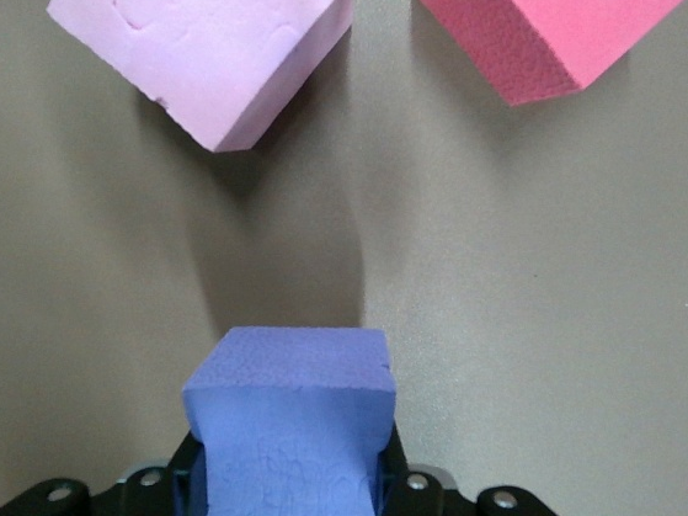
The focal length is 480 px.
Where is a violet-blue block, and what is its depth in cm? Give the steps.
Position in the image: (291, 404)
Edge pixels: (204, 446), (384, 446)
Apparent size = 384 − 204 = 180 px
Actual size ≈ 5.0 cm
Distance = focal length × actual size / apparent size = 480 × 5.0 / 180 = 13.3 cm
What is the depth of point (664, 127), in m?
0.188
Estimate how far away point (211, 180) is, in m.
0.202
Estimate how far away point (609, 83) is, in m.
0.185
